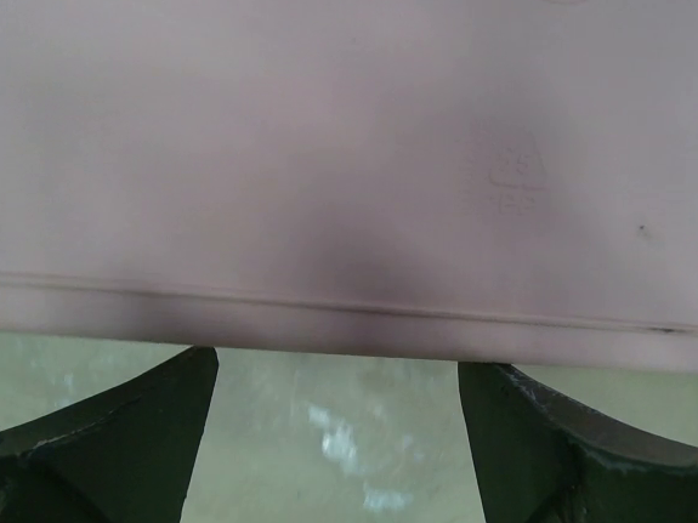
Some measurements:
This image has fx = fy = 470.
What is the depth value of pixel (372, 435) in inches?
8.2 inches

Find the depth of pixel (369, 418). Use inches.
8.2 inches

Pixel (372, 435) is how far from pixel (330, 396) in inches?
1.1 inches

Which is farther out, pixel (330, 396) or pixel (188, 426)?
pixel (330, 396)

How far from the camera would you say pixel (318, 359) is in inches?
7.9 inches

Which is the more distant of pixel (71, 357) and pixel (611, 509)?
pixel (71, 357)

